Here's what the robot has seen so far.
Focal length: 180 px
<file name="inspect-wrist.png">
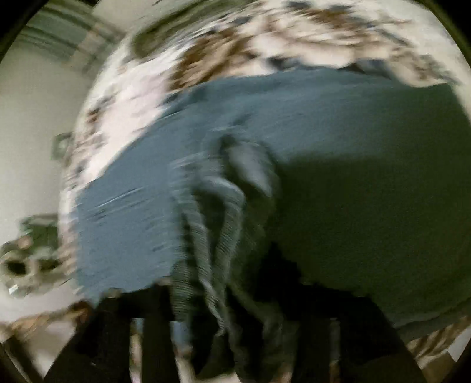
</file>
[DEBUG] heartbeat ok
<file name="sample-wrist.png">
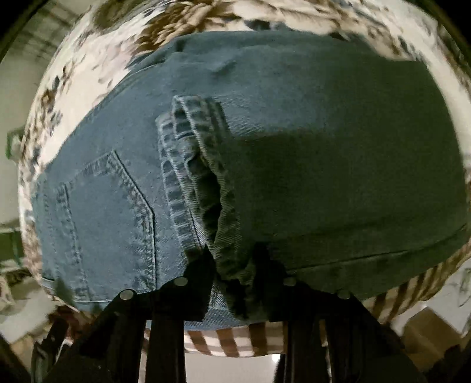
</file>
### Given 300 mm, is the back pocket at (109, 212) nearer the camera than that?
Yes

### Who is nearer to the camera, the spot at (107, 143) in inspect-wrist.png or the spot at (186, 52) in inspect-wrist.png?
The spot at (186, 52) in inspect-wrist.png

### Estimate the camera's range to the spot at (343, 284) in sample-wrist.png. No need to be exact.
96 mm

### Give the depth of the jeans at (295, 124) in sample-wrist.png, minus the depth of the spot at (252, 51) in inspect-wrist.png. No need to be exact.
-61 mm

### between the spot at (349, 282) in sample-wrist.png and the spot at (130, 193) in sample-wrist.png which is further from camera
The spot at (130, 193) in sample-wrist.png

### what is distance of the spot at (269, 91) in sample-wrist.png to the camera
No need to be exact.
111 mm

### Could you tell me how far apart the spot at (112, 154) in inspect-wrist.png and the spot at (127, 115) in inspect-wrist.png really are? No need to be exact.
75 mm

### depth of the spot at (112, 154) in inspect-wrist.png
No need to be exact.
253 mm

